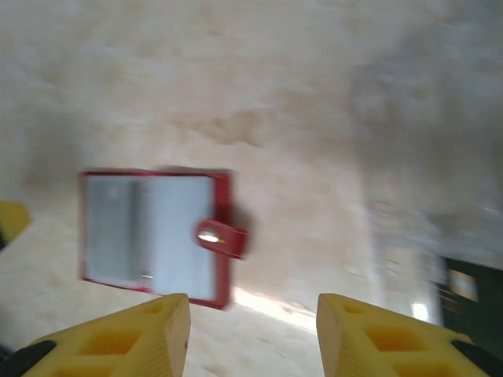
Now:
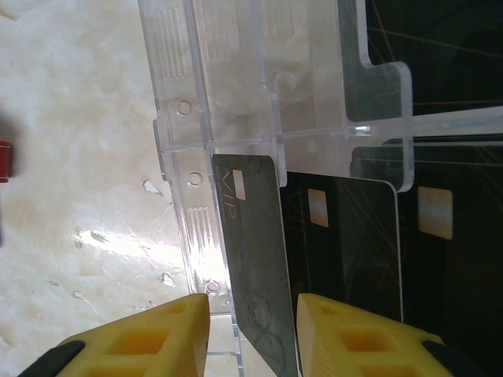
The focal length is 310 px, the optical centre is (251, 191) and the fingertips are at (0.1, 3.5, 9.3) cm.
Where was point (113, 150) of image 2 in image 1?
[323, 238]
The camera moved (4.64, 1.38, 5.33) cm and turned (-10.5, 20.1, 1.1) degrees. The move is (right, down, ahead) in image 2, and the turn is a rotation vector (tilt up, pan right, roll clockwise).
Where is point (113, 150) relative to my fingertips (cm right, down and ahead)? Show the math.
Same point in image 1: (323, 238)
Lens distortion: small
With the camera's turn undone = (323, 238) rotated by (10.5, -20.1, -1.1) degrees = (213, 180)
Shift in x = 213 - 113 = 100 px
Pixels from centre = 213 - 251 = -38 px
Depth = (focal length * move right - pixels from centre * move ahead) / shift = (310 * 4.64 - (-38) * 5.33) / 100 = (1438.4 - (-202.54)) / 100 = 1640.94 / 100 = 16.4 cm
Right of the camera = (x - centre x) * depth / focal length = (113 - 251) * 16.4 / 310 = -7.3 cm
Down from the camera = (y - centre y) * depth / focal length = (150 - 191) * 16.4 / 310 = -2.2 cm
Offset = (right, down, depth) - fingertips = (-7.3, -2.2, 16.4) - (0.1, 3.5, 9.3) = (-7.4, -5.7, 7.1) cm
Between the fingers? no
